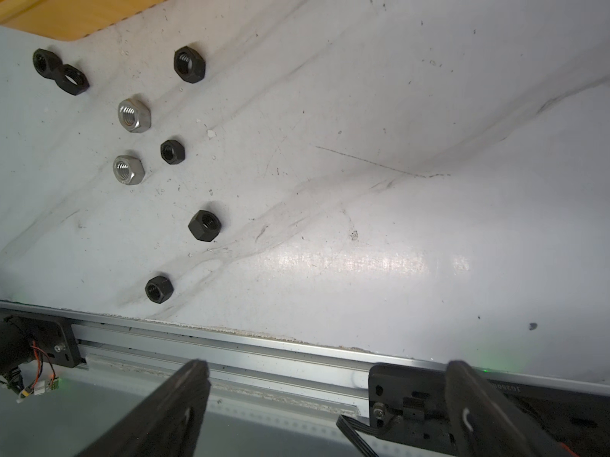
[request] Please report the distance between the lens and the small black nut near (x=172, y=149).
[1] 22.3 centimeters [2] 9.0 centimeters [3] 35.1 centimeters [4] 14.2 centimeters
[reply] [1] 22.3 centimeters
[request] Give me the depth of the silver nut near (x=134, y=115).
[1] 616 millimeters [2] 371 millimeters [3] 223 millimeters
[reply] [3] 223 millimeters
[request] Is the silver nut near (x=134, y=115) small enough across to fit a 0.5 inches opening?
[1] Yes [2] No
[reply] [2] No
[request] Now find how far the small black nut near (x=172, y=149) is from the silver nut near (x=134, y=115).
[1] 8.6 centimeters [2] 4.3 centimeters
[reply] [2] 4.3 centimeters
